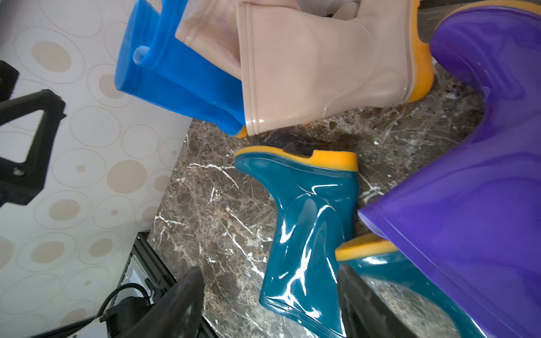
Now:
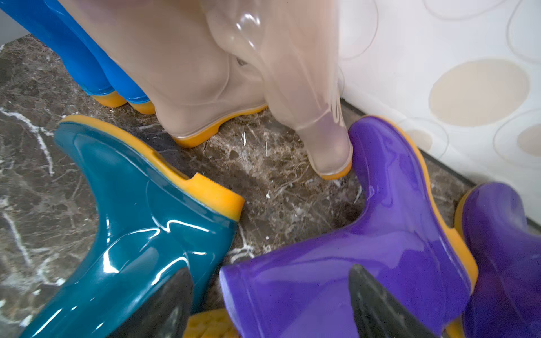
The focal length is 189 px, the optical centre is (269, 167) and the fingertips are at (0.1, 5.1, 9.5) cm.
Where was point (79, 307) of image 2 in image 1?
[286, 247]
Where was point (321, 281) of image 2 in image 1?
[456, 192]
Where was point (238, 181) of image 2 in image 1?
[344, 143]
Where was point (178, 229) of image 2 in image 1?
[320, 189]
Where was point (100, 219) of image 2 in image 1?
[274, 199]
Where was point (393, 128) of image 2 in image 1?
[489, 8]
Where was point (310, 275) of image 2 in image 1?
[441, 191]
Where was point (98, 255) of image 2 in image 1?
[282, 219]
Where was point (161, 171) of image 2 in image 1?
[292, 159]
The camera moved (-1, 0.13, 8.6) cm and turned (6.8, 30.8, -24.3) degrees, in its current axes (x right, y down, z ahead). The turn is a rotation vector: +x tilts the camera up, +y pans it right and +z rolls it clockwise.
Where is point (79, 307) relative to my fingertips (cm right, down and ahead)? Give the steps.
Match in image 1: (286, 247)
Lens distortion: small, but non-square pixels can throw off triangulation
Estimated depth: about 18.1 cm
Right of the camera: about -18.2 cm
Down from the camera: about 12.5 cm
From the fingertips = (right, down, depth) - fingertips = (-18.2, 12.5, 18.1) - (0.1, 5.1, 9.5) = (-18.3, 7.4, 8.6) cm
Between the fingers? no
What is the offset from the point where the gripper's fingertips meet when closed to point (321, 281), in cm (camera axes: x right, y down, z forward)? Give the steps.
Match in image 1: (456, 192)
Lens distortion: small, but non-square pixels can throw off triangulation
Estimated depth: about 16.1 cm
Right of the camera: about 4.4 cm
Down from the camera: about 9.1 cm
From the fingertips = (right, down, depth) - fingertips = (4.4, 9.1, 16.1) - (0.1, 5.1, 9.5) = (4.3, 4.0, 6.6) cm
Between the fingers? no
